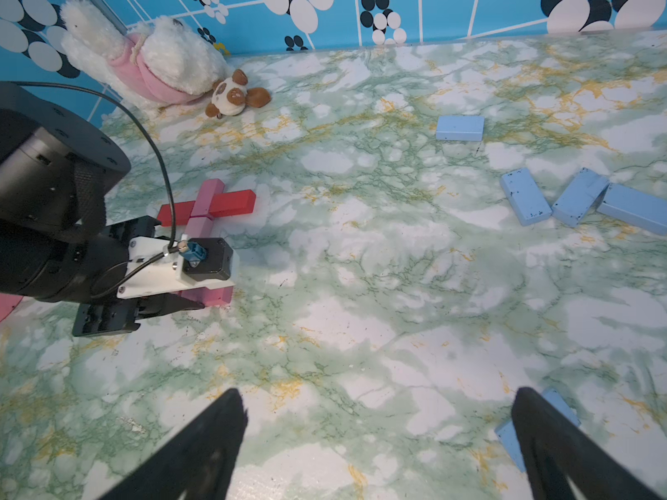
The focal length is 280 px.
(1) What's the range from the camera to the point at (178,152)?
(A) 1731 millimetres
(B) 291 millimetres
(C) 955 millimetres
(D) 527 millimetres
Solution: D
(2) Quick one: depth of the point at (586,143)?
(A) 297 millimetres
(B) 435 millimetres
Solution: A
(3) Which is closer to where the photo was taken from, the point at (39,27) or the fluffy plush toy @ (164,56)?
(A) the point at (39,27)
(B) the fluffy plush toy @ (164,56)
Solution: B
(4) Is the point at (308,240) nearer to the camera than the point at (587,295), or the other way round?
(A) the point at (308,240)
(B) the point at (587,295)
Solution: B
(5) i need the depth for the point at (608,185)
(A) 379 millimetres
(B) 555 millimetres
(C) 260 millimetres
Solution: C
